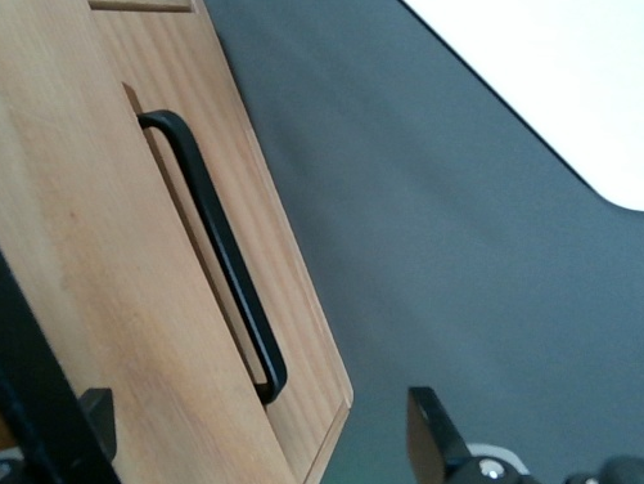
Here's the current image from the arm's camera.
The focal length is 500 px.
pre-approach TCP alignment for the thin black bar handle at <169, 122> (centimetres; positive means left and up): (+4.7, +9.1)
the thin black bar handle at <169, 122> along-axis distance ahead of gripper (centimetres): 9.4
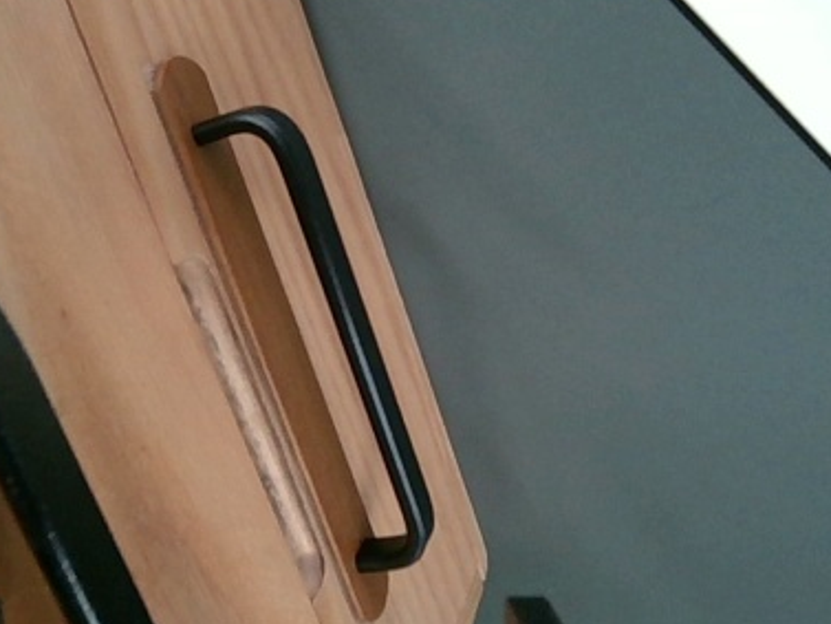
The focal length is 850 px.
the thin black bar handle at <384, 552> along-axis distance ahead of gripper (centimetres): 14.5
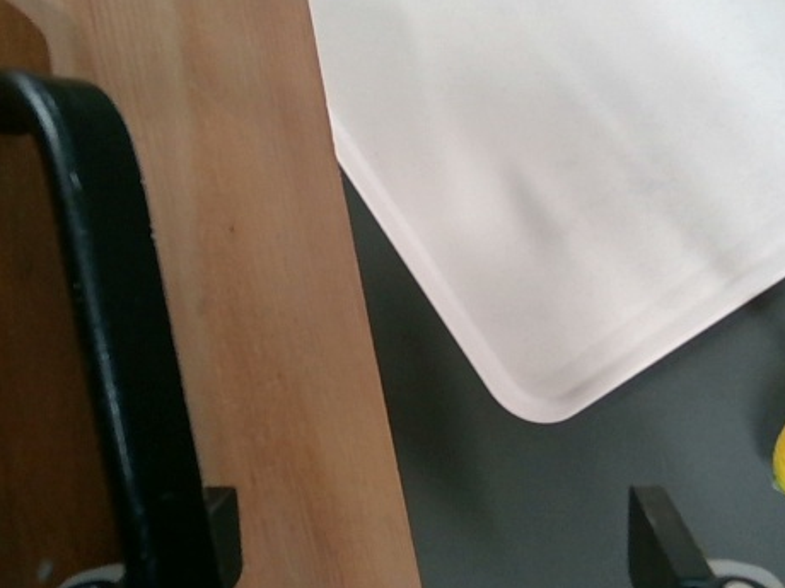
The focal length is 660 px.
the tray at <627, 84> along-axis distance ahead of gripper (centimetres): 17.5
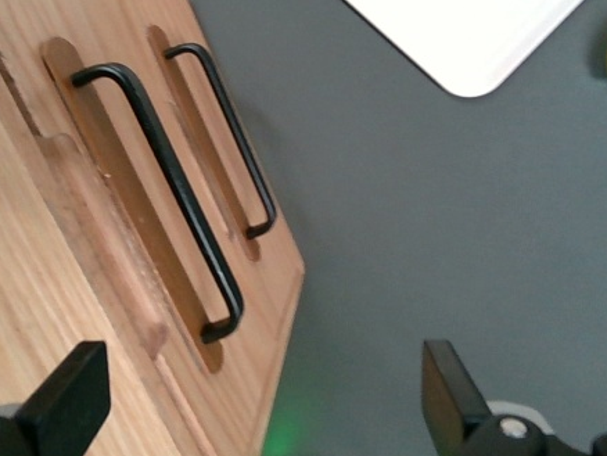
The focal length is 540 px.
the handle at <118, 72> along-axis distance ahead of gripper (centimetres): 12.6
